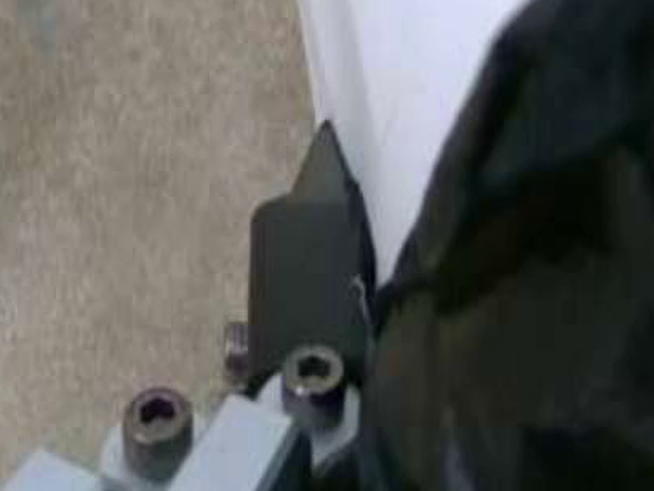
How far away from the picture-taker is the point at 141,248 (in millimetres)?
414

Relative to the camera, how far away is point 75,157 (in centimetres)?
40.1

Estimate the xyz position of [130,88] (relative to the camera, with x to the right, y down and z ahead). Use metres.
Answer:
(-0.108, -0.064, 0.419)

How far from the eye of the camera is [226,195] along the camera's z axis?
17.31 inches

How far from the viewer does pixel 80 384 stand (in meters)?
0.392

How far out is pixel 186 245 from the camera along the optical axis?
16.78 inches

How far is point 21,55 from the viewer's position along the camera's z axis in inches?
15.45

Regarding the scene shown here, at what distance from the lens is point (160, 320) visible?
41.6cm

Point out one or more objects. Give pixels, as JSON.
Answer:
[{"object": "black bag", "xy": [638, 248]}]

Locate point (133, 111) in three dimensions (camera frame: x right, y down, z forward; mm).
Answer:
(-106, -55, 419)

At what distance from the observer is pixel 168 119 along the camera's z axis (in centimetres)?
42.8
